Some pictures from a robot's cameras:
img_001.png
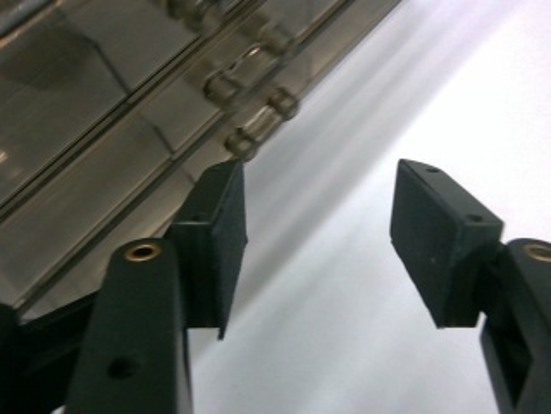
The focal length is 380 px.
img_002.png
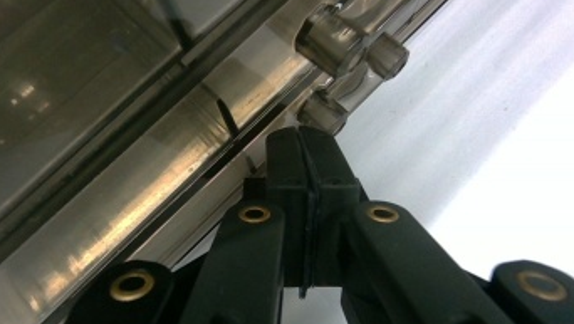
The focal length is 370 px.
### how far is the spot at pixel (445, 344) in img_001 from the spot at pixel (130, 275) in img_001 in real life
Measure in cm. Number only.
12.4

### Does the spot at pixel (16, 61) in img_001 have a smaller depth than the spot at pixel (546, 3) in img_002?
Yep

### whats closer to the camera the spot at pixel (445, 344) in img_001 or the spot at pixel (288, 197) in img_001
spot at pixel (445, 344) in img_001

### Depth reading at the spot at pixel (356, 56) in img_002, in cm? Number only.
7.1

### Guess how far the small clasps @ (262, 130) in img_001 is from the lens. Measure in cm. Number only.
15.8

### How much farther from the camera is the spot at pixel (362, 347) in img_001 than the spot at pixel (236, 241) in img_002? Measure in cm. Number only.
7.6

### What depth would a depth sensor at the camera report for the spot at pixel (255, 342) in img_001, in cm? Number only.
14.8

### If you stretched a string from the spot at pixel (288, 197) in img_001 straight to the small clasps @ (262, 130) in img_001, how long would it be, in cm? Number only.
3.1

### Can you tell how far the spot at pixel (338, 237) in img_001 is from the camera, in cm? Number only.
15.8

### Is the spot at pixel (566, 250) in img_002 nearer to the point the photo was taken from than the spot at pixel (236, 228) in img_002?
Nope

